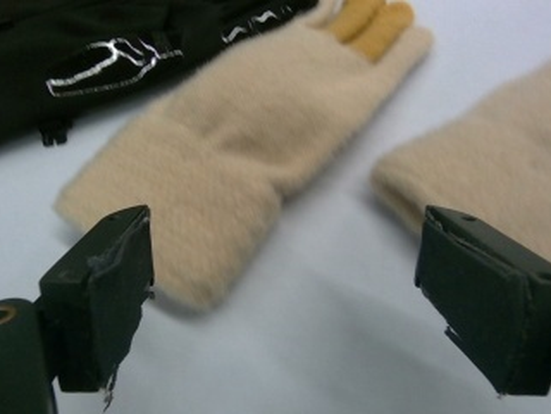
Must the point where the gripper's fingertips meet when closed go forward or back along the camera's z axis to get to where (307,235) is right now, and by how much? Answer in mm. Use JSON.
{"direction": "forward", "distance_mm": 33}

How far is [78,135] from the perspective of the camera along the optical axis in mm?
177

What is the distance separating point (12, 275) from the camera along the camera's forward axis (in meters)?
0.14

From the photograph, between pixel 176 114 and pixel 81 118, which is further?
pixel 81 118

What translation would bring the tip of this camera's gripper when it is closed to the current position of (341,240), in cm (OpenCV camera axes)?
(2.3, 0.6, 3.2)

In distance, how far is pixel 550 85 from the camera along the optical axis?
6.27 inches

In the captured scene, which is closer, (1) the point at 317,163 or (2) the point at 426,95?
(1) the point at 317,163

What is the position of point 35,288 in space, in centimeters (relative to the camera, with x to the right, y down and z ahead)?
(-9.0, 3.1, 13.5)

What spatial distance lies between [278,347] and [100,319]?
0.237 ft

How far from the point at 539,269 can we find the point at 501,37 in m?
0.19

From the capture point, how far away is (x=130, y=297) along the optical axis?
78mm

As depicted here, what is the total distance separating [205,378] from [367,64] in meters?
0.15

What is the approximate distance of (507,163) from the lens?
0.14 m

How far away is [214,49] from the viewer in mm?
198

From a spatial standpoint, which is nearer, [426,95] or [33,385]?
[33,385]

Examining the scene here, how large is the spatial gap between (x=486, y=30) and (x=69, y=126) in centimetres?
22.7

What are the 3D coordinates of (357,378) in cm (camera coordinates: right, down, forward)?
(2.6, 5.4, 12.0)

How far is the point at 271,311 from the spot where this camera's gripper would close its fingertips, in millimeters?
35

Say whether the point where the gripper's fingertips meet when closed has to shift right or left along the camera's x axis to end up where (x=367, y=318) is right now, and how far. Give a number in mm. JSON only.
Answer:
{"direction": "right", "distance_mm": 29}

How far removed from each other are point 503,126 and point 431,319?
0.08 metres

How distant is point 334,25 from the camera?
0.19m

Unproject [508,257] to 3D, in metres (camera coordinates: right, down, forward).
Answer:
(0.042, 0.009, 0.070)

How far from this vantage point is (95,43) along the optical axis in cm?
18.6

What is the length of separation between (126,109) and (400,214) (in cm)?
14.0

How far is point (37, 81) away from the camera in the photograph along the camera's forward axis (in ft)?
0.57

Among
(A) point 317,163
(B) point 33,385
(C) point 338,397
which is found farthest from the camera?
(A) point 317,163

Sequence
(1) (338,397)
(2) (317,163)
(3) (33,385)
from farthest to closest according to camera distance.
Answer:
(2) (317,163) > (1) (338,397) > (3) (33,385)
